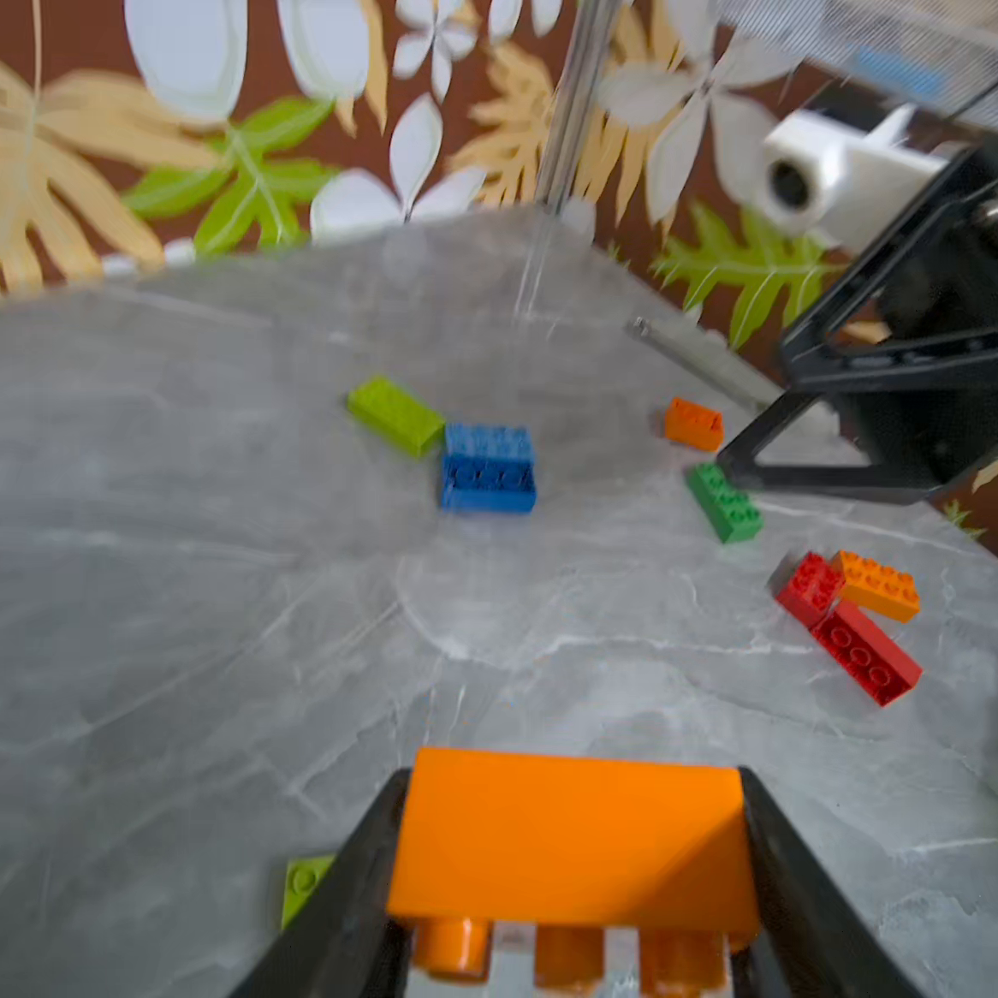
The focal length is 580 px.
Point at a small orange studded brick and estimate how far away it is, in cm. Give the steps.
Pixel: (872, 585)
Endpoints: (837, 571), (919, 603)
Size in the image = √((919 − 837)² + (603 − 571)²) = 88 px
Physical size ≈ 6.9 cm
Distance from the camera = focal length × physical size / size in the image = 580 × 6.9 / 88 = 45.5 cm
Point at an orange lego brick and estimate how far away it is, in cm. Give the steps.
Pixel: (535, 839)
Endpoints: (400, 835), (747, 847)
Size in the image = √((747 − 400)² + (847 − 835)²) = 347 px
Physical size ≈ 4.6 cm
Distance from the camera = focal length × physical size / size in the image = 580 × 4.6 / 347 = 7.7 cm
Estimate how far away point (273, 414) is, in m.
0.400
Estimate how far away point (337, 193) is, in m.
0.571
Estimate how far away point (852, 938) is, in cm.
6.2
